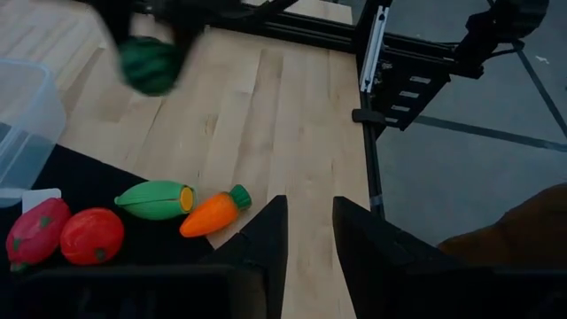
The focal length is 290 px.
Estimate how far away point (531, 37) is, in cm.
265.7
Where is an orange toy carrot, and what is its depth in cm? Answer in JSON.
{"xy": [215, 213], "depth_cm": 34.0}
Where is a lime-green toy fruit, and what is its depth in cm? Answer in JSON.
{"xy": [158, 199], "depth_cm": 32.1}
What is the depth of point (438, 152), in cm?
167.2
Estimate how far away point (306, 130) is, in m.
0.477
